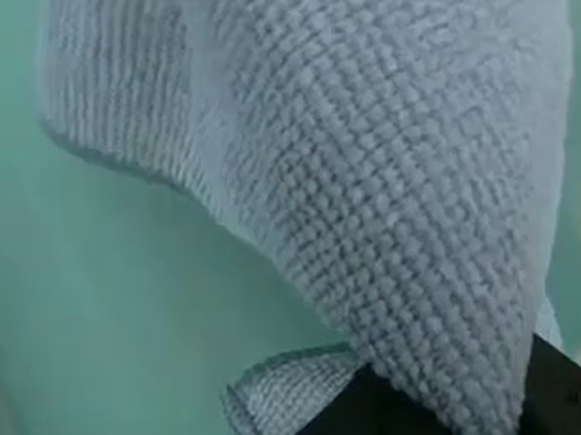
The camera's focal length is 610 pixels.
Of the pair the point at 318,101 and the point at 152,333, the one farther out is the point at 152,333.
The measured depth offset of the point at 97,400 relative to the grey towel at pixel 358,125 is 9.3 cm.
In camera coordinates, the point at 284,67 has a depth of 8.4 cm.
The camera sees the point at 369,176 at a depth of 7.9 cm.
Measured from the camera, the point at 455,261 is 7.5 cm away.
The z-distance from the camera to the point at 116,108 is 12.4 cm.
